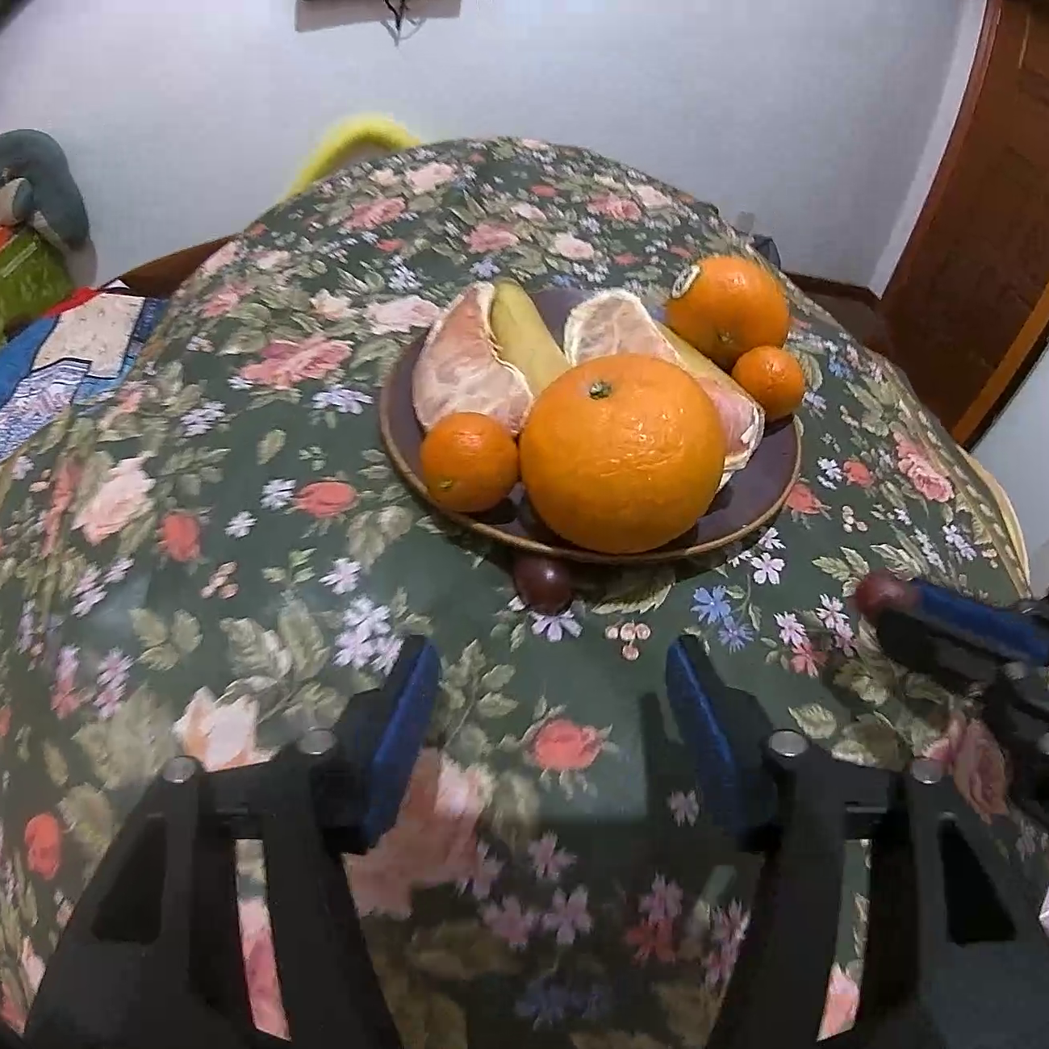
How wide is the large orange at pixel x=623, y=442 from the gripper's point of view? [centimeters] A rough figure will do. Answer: Width-wise, the large orange at pixel x=623, y=442 comes in at 6 centimeters.
